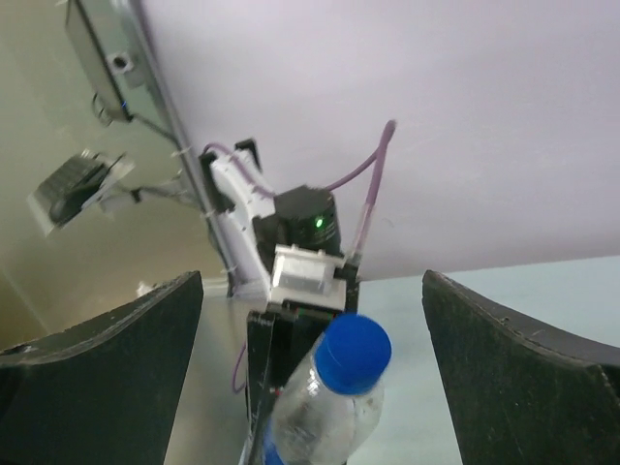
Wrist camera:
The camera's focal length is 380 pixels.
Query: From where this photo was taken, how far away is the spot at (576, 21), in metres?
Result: 0.643 metres
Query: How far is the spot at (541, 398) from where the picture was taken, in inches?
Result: 2.8 inches
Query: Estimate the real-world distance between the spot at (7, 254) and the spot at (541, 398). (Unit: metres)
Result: 1.698 metres
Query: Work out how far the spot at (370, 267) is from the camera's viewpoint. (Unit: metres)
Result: 0.951 metres
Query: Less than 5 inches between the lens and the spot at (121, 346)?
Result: yes
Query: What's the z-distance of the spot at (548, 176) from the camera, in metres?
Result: 0.777 metres
